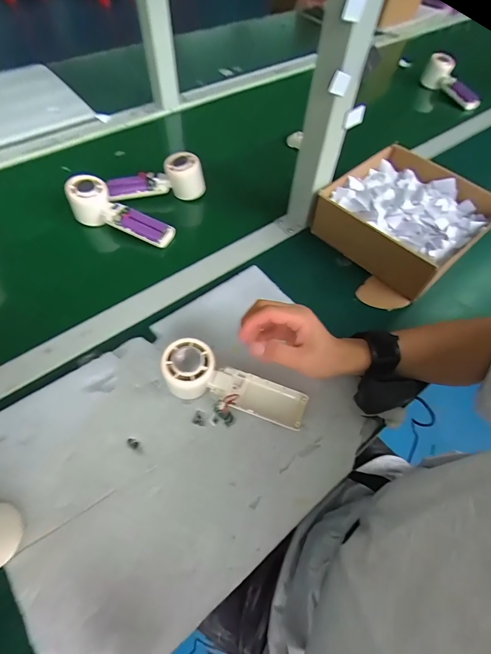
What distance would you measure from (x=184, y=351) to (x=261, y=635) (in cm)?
39.0

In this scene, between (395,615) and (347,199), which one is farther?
(347,199)

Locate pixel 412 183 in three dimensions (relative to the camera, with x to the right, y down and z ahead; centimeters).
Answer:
(27.1, -23.2, 54.5)

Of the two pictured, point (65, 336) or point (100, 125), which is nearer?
point (65, 336)

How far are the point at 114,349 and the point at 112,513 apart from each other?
0.18 m

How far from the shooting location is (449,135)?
739 mm

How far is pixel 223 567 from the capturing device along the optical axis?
0.30 meters

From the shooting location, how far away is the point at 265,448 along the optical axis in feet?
1.18

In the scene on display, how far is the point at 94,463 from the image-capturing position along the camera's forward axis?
0.34 metres

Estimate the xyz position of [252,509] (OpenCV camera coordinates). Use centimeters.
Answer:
(0.7, 18.1, 32.8)

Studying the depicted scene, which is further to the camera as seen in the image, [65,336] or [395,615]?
[65,336]

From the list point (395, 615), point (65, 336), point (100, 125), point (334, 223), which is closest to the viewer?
point (395, 615)

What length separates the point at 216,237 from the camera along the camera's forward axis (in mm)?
623

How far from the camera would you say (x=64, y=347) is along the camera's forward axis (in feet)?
1.39

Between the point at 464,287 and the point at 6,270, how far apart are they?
5.039 feet

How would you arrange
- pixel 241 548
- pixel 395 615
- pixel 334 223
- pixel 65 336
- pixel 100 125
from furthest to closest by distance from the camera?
pixel 100 125 → pixel 334 223 → pixel 65 336 → pixel 241 548 → pixel 395 615

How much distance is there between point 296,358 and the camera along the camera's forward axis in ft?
1.10

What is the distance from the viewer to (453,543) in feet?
0.77

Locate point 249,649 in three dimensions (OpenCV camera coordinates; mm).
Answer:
(5, 417, 426)

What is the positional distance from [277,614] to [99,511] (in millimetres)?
272

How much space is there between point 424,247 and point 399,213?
0.07 m

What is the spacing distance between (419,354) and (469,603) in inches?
9.52

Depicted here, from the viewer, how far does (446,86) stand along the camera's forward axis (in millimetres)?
874
